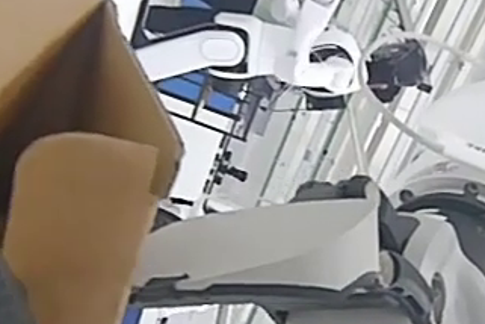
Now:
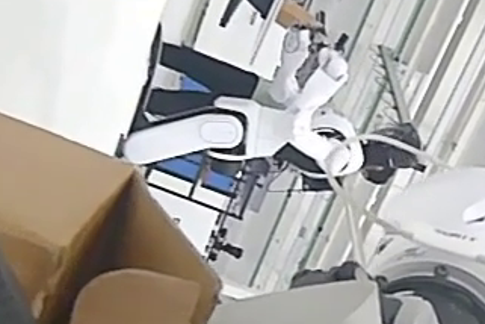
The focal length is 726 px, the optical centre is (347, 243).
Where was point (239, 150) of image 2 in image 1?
[241, 68]
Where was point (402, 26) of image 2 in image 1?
out of view
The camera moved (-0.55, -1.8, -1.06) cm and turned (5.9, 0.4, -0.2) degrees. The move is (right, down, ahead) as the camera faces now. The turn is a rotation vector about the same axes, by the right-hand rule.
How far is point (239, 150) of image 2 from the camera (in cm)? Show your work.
Match in image 1: (241, 68)
Lens distortion: small
Corrected for the turn = (241, 68) rotated by (-5.9, -0.4, 0.2) degrees = (238, 145)
Shift in y = 145 − 150 = -5 px, too small to triangulate
Depth by eye ≈ 300.6 cm
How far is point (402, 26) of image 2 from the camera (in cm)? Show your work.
Match in image 1: out of view, so can't triangulate
Depth by eye ≈ 634.7 cm
